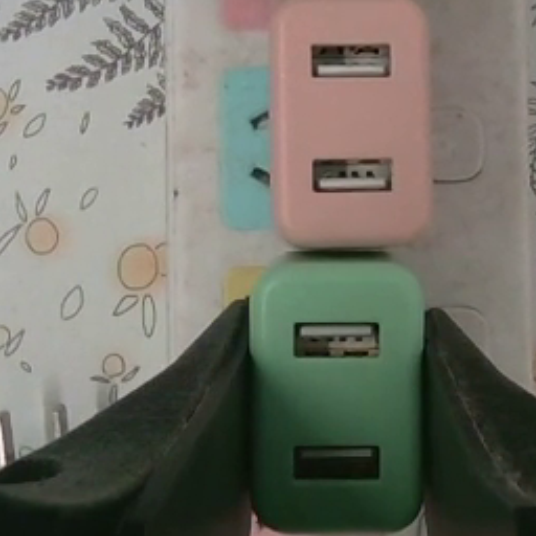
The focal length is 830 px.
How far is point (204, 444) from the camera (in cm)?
8.4
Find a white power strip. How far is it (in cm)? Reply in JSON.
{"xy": [474, 264], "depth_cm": 17.2}
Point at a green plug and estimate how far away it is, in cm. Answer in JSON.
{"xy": [338, 321], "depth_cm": 12.2}
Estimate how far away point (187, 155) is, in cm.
17.1
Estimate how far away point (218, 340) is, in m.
0.122
